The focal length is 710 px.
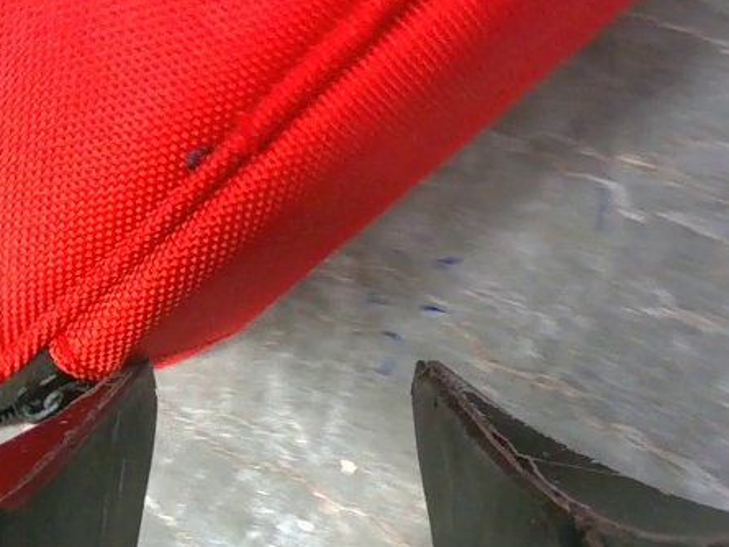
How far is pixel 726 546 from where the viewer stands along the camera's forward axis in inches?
1.78

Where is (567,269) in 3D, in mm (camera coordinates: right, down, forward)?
(53, -1, 194)

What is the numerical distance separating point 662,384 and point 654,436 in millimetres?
14

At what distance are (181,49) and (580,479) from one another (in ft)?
0.307

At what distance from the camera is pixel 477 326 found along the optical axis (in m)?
0.200

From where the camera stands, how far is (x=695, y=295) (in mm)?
188

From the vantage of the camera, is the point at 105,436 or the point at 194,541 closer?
the point at 105,436

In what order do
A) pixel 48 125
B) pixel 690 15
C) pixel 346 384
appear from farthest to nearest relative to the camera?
pixel 346 384 → pixel 690 15 → pixel 48 125

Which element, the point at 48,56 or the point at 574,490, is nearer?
the point at 574,490

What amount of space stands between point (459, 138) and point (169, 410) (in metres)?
0.128

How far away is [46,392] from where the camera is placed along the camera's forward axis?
0.449ft

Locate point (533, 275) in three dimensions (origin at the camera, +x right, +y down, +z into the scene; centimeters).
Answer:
(4.5, 0.1, 19.6)

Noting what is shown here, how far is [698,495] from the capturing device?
191mm

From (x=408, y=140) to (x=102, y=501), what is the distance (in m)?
0.087

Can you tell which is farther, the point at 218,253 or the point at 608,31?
the point at 608,31

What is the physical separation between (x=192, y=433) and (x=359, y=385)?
5.8 centimetres

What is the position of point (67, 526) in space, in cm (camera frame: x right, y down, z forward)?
(-3.8, 3.3, 8.7)

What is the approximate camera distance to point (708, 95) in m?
0.185

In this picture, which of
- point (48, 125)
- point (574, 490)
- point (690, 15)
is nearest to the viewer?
point (574, 490)

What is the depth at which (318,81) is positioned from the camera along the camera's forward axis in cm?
12.2

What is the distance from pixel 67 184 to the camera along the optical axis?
12.5 cm

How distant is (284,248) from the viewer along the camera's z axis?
0.472ft

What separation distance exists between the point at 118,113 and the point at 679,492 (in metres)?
0.166
